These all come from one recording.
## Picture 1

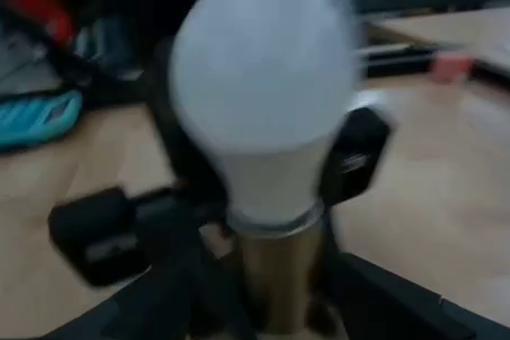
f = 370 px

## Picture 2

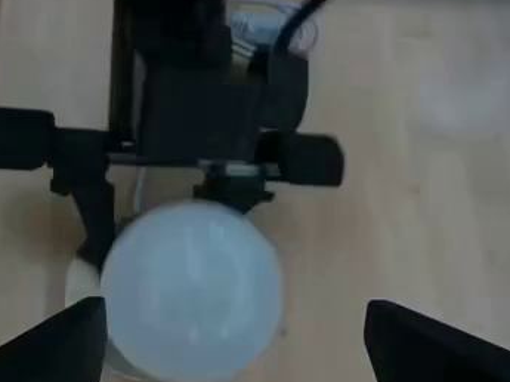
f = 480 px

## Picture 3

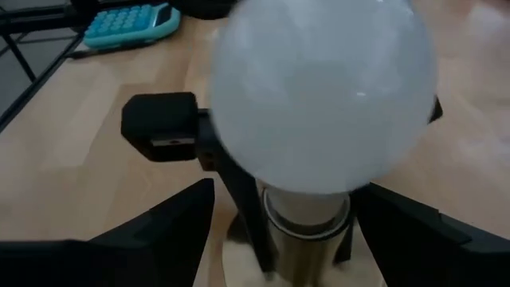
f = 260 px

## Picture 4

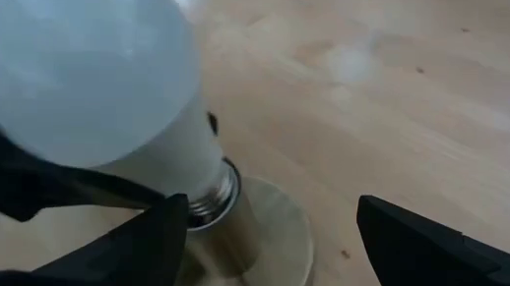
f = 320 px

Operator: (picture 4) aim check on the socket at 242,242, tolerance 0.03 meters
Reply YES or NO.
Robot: NO
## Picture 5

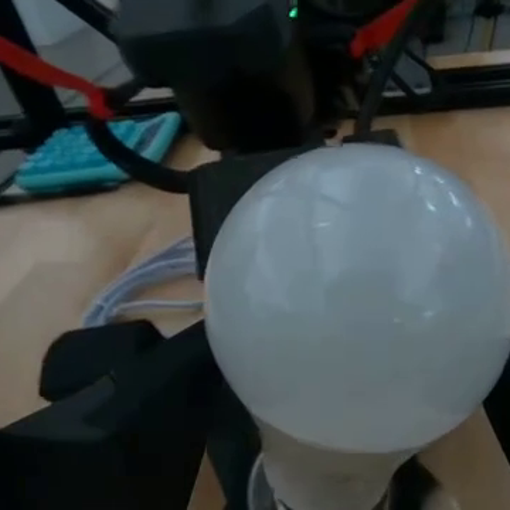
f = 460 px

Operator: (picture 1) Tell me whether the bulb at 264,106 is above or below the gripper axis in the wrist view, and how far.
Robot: up 0.045 meters
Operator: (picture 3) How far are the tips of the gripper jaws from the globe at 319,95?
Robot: 0.060 meters
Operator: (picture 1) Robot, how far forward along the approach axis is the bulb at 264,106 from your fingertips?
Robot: 0.011 meters
